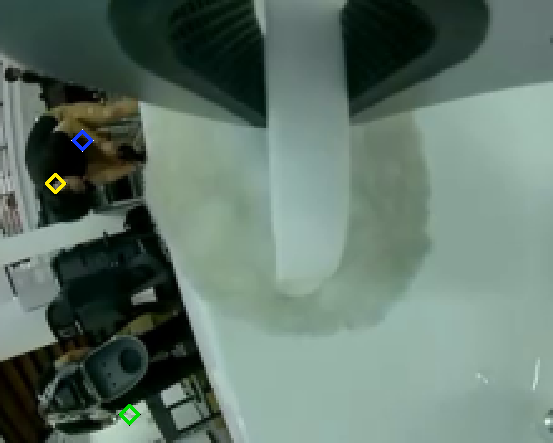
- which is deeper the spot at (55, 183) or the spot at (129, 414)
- The spot at (129, 414)
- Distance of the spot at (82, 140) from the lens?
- 1.42m
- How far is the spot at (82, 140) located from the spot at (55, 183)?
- 0.30m
